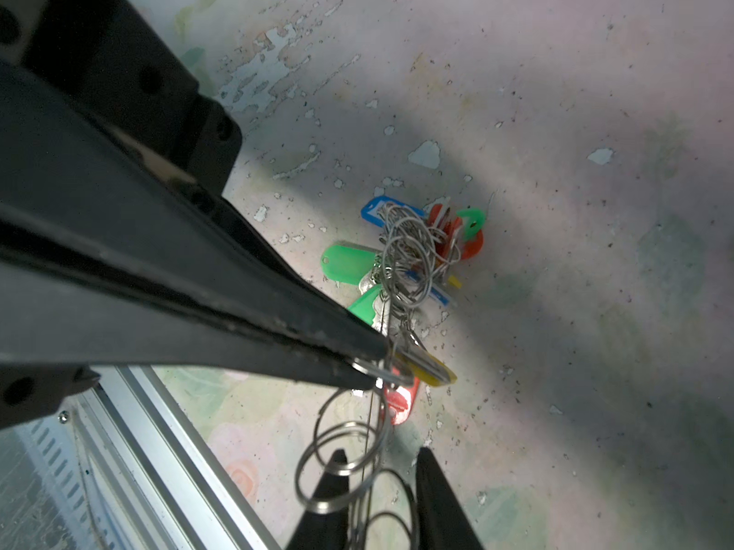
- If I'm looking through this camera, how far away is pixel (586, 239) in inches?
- Somewhere near 6.7 inches.
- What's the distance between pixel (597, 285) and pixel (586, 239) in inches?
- Close to 1.0 inches.
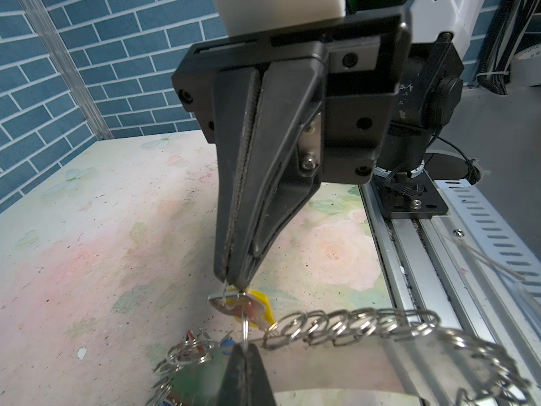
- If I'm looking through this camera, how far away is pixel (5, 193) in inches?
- Somewhere near 17.8 inches.
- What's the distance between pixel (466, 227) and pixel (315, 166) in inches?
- Close to 10.8 inches.
